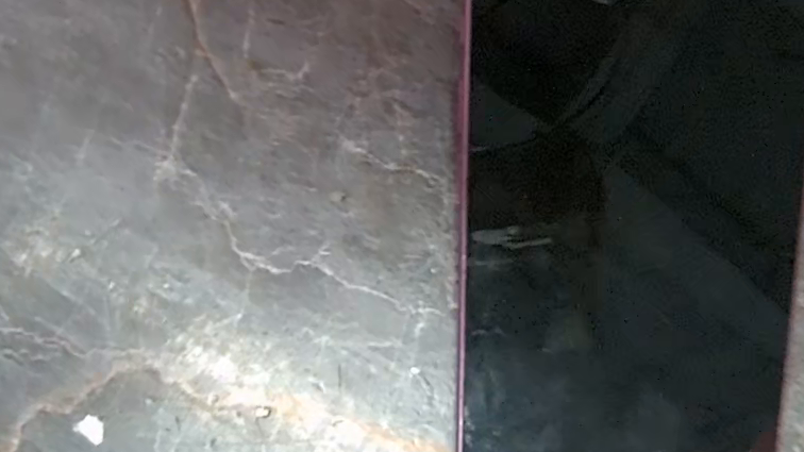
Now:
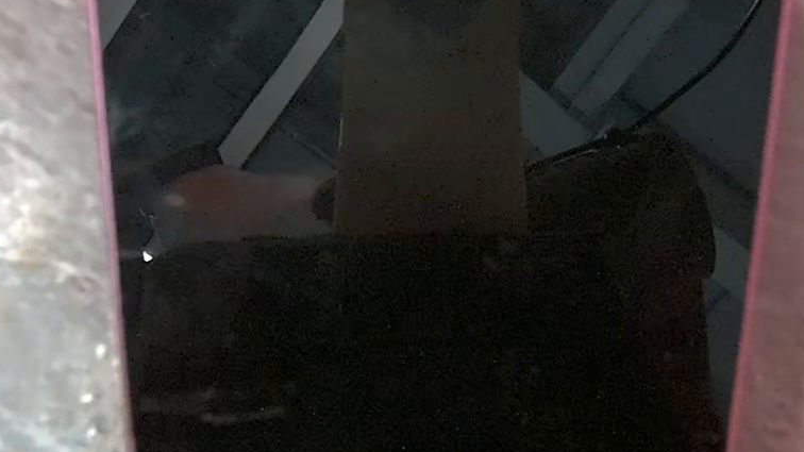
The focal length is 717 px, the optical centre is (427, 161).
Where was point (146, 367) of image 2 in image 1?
[479, 221]
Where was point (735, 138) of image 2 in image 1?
[799, 82]
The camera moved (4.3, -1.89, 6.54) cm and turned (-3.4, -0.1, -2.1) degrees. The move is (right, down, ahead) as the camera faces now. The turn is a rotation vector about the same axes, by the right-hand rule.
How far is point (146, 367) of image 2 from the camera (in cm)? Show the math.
In image 1: (479, 221)
Lens distortion: small, but non-square pixels can throw off triangulation
Estimated depth ≈ 8.2 cm
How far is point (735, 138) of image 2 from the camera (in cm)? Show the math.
In image 1: (799, 82)
Lens distortion: small
With the camera's turn undone = (799, 82) rotated by (3.4, 0.1, 2.1) degrees = (807, 52)
Shift in y = 52 - 138 = -86 px
Pixels from centre = 52 - 161 = -109 px
Depth = (focal length * move down - pixels from centre * move ahead) / shift = (717 * (-1.89) - (-109) * 6.54) / (-86) = (-1355.13 - (-712.86)) / (-86) = -642.27 / (-86) = 7.5 cm
